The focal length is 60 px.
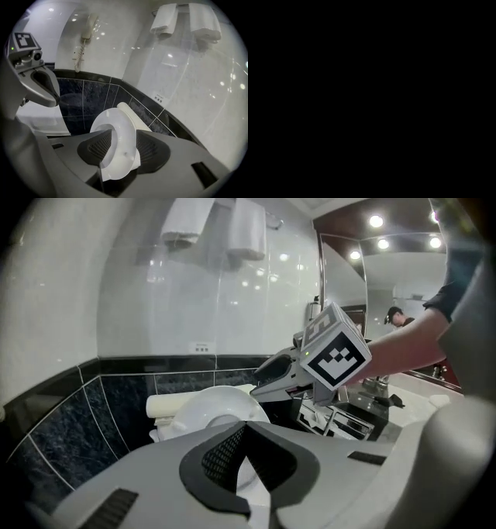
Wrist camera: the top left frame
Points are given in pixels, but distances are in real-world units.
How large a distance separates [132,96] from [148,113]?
17.7cm

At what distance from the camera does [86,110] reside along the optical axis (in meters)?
0.558

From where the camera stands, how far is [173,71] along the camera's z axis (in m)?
0.223

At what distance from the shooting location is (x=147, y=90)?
13.91 inches

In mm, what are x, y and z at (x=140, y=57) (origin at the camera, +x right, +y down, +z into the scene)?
(119, -334, 380)

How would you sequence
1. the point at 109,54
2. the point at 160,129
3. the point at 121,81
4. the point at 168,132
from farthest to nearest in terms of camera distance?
the point at 121,81 → the point at 109,54 → the point at 160,129 → the point at 168,132

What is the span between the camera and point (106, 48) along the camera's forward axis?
34.5cm

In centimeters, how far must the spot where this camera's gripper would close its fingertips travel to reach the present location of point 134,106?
34.6

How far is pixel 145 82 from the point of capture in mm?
362

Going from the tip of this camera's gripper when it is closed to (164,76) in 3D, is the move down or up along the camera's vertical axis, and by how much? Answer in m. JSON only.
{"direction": "up", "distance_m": 0.182}

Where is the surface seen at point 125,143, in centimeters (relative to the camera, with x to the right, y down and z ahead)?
(0.3, 14.2, 17.1)

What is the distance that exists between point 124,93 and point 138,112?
0.725ft

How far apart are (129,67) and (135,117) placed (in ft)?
1.376

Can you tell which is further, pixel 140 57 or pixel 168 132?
pixel 140 57

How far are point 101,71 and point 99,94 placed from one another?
214mm

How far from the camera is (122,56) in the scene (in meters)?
0.438

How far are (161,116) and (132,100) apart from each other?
23.8cm

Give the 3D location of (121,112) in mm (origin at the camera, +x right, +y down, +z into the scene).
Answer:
(-11, 42, 203)

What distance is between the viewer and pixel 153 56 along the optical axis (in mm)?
298

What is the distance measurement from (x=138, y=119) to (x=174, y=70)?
13.49 inches

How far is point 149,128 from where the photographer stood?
0.329m

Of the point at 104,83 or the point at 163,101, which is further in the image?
the point at 104,83

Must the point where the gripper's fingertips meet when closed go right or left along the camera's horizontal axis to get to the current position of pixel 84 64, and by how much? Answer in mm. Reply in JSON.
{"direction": "left", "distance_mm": 278}

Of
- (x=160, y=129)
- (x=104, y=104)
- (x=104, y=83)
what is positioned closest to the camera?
(x=160, y=129)

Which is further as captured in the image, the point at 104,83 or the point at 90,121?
the point at 90,121

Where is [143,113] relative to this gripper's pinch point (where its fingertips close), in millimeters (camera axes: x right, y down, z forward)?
(135, 33, 264)

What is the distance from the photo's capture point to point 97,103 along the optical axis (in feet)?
1.912
